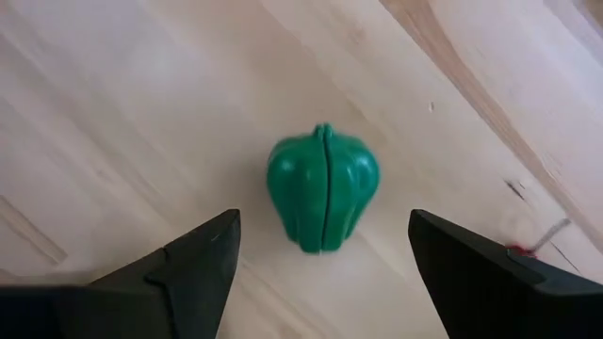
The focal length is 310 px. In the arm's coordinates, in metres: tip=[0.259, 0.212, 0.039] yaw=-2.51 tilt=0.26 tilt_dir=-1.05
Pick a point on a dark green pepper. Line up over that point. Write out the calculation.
Dark green pepper: at (321, 188)
Spot straight below the gripper: (327, 215)
Gap right in the image ≈ -0.003 m
Gap up in the image ≈ 0.012 m
Image right, in the arm's axes = (cos(yaw), sin(yaw)) = (cos(-2.51), sin(-2.51)) = (-0.807, -0.590)
Image up, in the arm's axes = (-sin(yaw), cos(yaw)) = (0.590, -0.807)
Move = gap right · image right + gap up · image up = -0.003 · (-0.807, -0.590) + 0.012 · (0.590, -0.807) = (0.010, -0.008) m
Target = tip + move = (0.259, 0.212) + (0.010, -0.008) = (0.269, 0.204) m
Distance to move = √(0.010² + (-0.008)²) = 0.013 m
Lined up before the move (within 0.02 m)? 0.013 < 0.02, so yes
